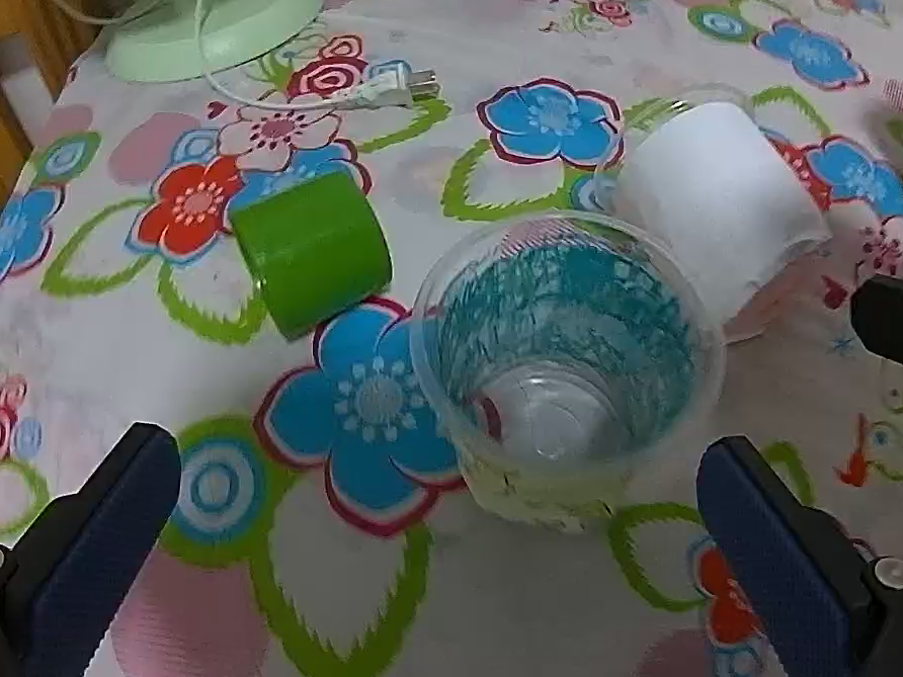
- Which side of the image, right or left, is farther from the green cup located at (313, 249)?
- Right.
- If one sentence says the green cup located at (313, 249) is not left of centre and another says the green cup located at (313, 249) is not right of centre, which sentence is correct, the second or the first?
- The second.
